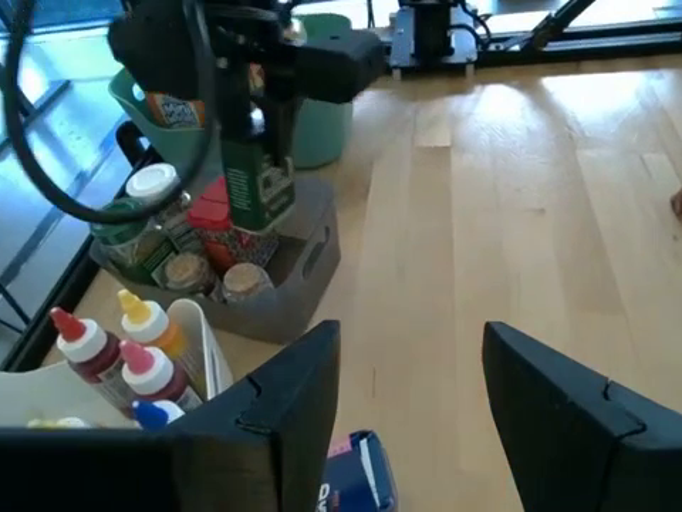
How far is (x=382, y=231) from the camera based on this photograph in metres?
0.48

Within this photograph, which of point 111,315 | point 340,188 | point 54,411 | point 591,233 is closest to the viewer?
point 54,411

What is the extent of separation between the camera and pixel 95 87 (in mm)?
2858

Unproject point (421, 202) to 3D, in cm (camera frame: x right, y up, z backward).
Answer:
(8.9, 5.9, -50.3)

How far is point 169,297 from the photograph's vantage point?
1.329 feet

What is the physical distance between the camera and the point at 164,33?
0.24 metres

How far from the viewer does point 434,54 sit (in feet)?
2.21

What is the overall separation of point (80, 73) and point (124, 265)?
3251 mm

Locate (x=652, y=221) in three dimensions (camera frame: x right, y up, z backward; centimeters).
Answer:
(30.6, 3.4, -43.1)

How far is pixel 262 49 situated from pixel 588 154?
1.323 feet

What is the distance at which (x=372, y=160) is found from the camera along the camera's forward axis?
569 millimetres

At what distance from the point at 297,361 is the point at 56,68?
381.0cm

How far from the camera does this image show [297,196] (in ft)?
1.48

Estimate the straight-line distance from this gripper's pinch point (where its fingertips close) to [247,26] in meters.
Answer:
0.23

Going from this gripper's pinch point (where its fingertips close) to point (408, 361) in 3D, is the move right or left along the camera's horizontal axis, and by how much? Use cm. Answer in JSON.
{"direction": "right", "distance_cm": 4.0}

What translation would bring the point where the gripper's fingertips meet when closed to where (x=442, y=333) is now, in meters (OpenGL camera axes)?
(0.071, -0.046, -0.282)

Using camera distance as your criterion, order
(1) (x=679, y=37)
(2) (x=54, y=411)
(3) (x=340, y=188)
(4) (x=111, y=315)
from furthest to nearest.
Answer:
(1) (x=679, y=37)
(3) (x=340, y=188)
(4) (x=111, y=315)
(2) (x=54, y=411)

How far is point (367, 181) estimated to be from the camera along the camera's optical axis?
0.54 m

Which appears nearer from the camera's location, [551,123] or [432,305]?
[432,305]

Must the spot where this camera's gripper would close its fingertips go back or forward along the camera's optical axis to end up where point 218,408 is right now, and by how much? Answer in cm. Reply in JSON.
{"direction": "back", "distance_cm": 4.3}

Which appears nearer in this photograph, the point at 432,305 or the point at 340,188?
the point at 432,305

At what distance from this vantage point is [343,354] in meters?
0.40

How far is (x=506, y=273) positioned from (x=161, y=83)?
31.9 cm

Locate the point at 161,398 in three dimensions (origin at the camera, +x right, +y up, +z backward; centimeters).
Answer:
(-11.5, -9.2, -30.2)

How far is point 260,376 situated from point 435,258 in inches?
15.25

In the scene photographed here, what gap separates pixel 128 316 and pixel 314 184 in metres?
0.19

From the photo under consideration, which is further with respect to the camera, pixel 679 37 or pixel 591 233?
pixel 679 37
